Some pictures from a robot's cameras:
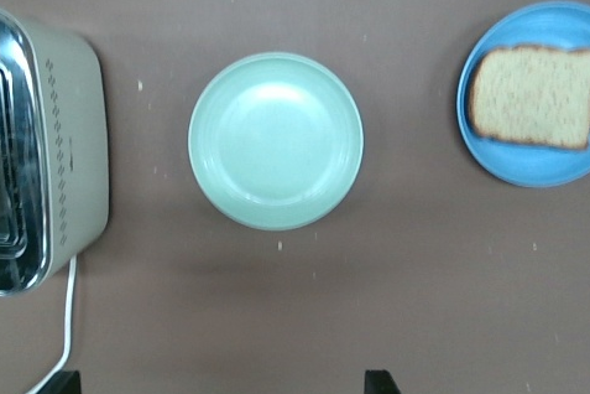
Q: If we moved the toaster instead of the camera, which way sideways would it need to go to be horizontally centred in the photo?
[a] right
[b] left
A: [a]
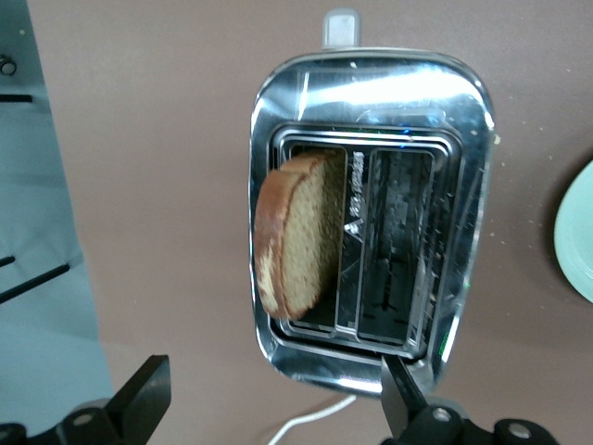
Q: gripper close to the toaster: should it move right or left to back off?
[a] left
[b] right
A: [a]
